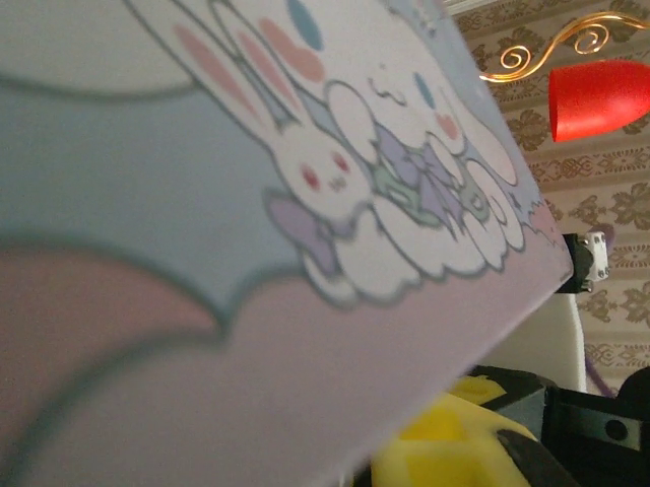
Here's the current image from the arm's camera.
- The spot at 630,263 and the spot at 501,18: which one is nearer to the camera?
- the spot at 630,263
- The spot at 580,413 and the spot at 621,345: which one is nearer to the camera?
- the spot at 580,413
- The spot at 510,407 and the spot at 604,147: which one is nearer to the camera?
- the spot at 510,407
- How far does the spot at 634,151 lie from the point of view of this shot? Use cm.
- about 56.9 cm
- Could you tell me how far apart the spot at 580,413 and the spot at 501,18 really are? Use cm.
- about 71.7 cm
